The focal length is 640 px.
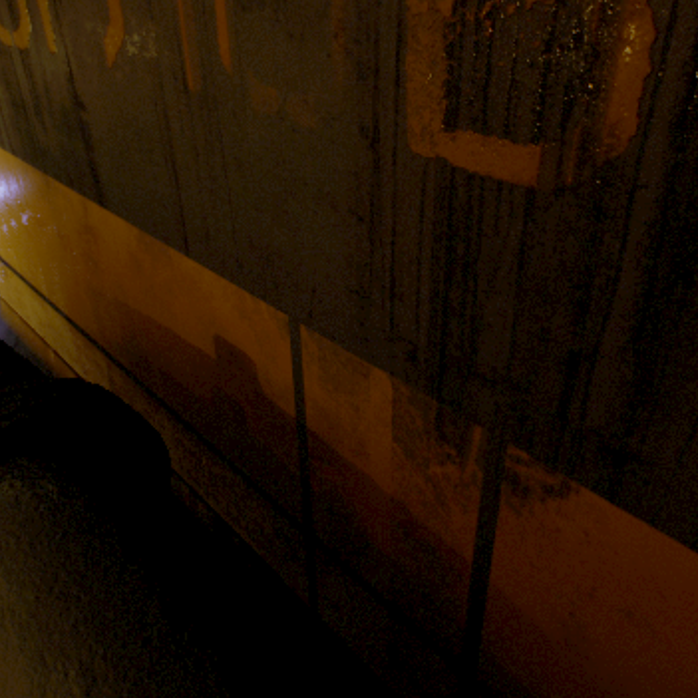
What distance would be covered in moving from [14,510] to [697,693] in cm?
170

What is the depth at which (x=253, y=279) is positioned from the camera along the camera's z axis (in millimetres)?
2162

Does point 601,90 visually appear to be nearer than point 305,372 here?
Yes

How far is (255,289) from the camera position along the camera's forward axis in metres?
2.18

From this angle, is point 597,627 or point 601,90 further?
point 597,627

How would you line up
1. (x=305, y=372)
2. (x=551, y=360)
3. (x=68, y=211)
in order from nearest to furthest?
(x=551, y=360), (x=305, y=372), (x=68, y=211)

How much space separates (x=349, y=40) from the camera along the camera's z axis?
1.39 meters

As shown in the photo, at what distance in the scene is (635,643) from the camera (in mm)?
1617

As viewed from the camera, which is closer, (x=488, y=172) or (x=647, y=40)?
(x=647, y=40)

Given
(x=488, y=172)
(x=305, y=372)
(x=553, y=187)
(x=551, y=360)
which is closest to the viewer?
(x=553, y=187)

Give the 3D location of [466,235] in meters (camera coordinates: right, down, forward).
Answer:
(0.26, -0.26, 1.41)

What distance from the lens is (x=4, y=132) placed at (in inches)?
136

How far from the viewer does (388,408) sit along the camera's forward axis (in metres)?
1.92

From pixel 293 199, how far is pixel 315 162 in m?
0.17

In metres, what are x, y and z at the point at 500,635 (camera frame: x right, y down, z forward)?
(0.44, 0.82, 2.02)

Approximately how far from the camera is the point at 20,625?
155 cm

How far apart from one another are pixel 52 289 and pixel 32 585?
9.26 ft

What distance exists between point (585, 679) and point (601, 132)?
1.44 metres

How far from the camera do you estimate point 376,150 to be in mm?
1488

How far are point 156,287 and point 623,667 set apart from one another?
2.16 m

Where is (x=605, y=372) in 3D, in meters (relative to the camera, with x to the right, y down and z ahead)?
(0.52, 0.04, 1.32)

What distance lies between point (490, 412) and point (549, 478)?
20cm

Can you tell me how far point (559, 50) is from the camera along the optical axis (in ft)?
3.52
